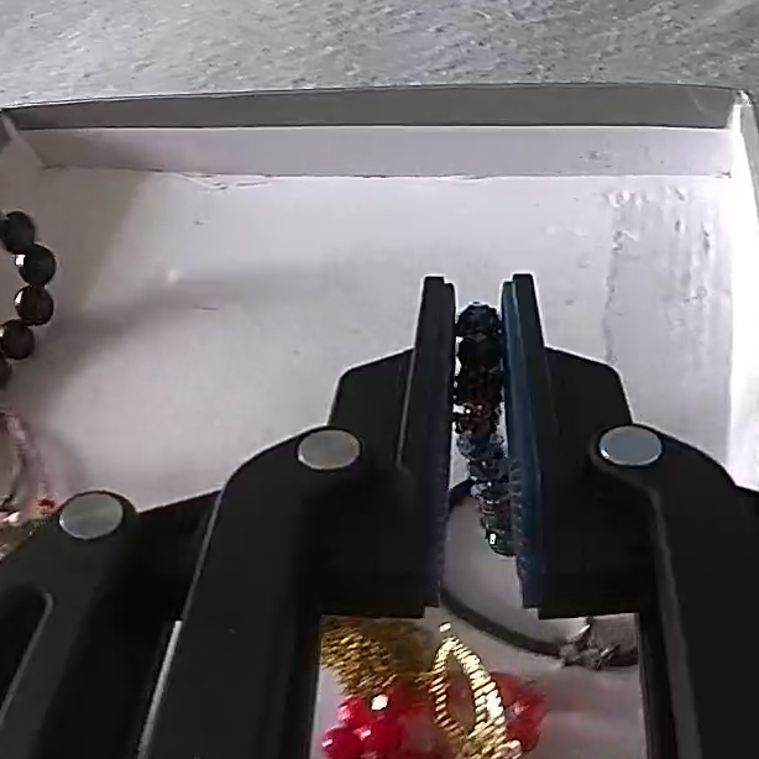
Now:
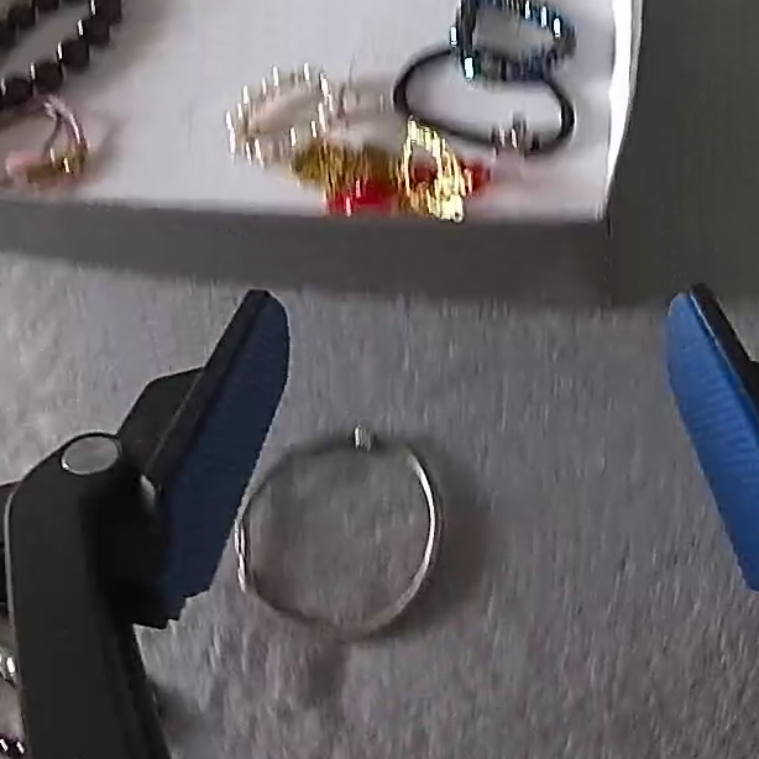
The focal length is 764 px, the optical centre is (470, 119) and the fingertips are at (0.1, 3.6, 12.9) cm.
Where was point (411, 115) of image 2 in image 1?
[443, 602]
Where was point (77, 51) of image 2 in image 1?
[37, 345]
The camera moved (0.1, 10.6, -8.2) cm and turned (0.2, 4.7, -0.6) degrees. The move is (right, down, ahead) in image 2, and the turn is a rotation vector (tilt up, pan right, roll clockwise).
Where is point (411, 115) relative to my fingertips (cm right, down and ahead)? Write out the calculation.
In image 1: (443, 602)
Lens distortion: too large to triangulate
Depth: about 23.4 cm
Right of the camera = (x - centre x) * depth / focal length = (411 - 470) * 23.4 / 764 = -1.8 cm
Down from the camera = (y - centre y) * depth / focal length = (115 - 119) * 23.4 / 764 = -0.1 cm
From the fingertips = (right, down, depth) - fingertips = (-1.8, -0.1, 23.4) - (0.1, 3.6, 12.9) = (-1.9, -3.7, 10.5) cm
Between the fingers? no
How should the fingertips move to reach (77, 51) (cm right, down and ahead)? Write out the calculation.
In image 1: (37, 345)
Lens distortion: too large to triangulate
Depth: about 28.9 cm
Right of the camera: about -16.5 cm
Down from the camera: about -2.9 cm
From the fingertips = (right, down, depth) - fingertips = (-16.5, -2.9, 28.9) - (0.1, 3.6, 12.9) = (-16.6, -6.5, 16.0) cm
Between the fingers? no
